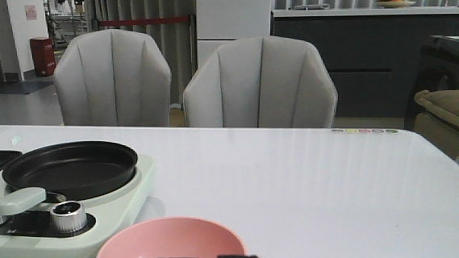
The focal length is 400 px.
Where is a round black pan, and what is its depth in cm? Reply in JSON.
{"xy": [86, 169], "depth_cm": 54.9}
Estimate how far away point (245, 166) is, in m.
0.692
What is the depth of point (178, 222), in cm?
40.6
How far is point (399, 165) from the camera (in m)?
0.674
